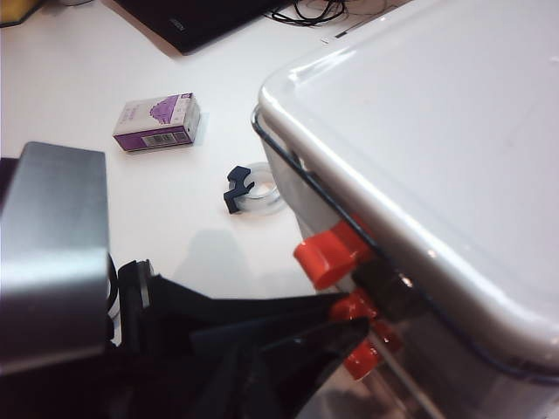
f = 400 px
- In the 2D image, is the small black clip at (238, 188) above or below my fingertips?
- above
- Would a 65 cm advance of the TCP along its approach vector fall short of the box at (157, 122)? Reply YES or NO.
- NO
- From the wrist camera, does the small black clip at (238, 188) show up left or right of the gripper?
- left
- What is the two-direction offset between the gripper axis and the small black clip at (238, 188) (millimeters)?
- left: 33 mm / down: 72 mm
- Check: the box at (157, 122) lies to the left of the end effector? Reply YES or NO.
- YES
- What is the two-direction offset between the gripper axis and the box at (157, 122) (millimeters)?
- left: 120 mm / down: 49 mm
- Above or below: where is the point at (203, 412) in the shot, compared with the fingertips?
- below
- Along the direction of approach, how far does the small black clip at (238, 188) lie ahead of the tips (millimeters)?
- about 219 mm
